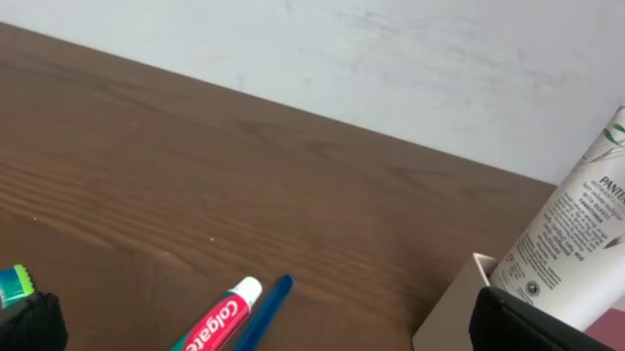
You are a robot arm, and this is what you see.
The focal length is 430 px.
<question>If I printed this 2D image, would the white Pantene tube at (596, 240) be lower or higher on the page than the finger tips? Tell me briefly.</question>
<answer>The white Pantene tube at (596, 240) is higher in the 2D image.</answer>
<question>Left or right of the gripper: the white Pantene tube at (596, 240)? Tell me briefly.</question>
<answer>Going by the photo, right.</answer>
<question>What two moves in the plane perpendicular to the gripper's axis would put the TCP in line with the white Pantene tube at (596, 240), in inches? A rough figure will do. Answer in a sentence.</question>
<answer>Go 6 inches to the right and 2 inches down.</answer>
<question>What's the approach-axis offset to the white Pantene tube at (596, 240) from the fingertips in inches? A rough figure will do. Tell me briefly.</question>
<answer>Something like 4 inches.</answer>
